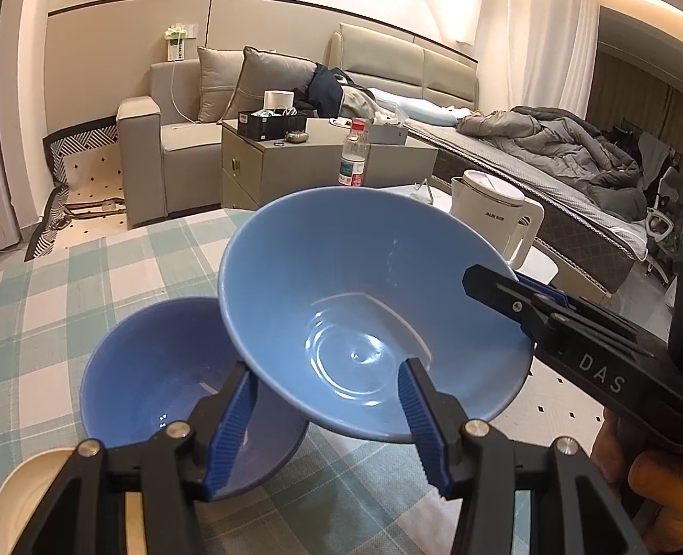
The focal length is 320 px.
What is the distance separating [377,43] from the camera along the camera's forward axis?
6.358ft

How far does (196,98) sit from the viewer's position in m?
1.50

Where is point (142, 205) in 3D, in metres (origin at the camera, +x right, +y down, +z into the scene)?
(-0.865, -0.319, 1.184)

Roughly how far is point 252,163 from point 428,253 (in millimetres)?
785

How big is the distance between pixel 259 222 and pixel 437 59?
10.096 feet

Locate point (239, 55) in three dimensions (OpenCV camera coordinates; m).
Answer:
(-0.549, -1.230, 1.399)

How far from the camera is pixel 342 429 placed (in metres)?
0.10

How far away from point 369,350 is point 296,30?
2.29m

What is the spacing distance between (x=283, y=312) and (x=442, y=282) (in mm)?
107

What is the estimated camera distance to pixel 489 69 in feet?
8.65

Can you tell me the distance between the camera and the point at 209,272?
1.367 ft

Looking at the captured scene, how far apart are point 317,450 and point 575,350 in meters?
0.23

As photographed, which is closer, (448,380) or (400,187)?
(448,380)

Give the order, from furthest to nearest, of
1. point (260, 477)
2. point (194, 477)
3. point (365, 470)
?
point (365, 470) → point (260, 477) → point (194, 477)

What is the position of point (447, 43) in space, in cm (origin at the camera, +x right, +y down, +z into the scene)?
(107.1, -231.8, 243.2)

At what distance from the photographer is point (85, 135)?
1302 millimetres

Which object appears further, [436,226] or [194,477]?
[436,226]

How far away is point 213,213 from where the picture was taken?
0.54 m

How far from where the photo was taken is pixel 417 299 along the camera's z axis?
21.5cm

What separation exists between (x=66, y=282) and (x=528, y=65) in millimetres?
3553

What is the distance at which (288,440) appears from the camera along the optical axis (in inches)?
6.99

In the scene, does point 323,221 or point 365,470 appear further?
point 365,470

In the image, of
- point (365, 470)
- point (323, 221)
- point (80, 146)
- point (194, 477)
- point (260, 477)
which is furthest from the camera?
point (80, 146)
